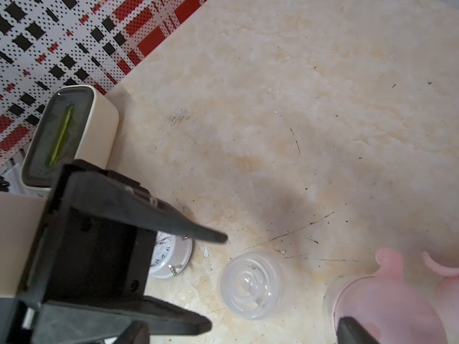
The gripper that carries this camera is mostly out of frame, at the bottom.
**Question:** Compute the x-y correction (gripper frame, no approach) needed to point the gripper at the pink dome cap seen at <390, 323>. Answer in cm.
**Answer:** 9.3 cm to the right, 4.6 cm down

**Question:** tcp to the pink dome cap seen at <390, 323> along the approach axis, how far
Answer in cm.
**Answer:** 4.5 cm

